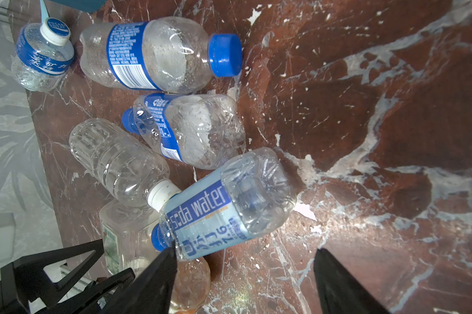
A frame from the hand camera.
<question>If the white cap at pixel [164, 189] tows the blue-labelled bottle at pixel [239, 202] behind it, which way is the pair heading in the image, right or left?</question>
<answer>left</answer>
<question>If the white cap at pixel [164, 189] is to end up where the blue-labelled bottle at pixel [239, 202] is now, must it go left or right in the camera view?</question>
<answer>right</answer>
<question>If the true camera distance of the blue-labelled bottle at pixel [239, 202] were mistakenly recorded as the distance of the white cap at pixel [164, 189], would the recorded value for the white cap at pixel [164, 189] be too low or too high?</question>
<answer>too low</answer>
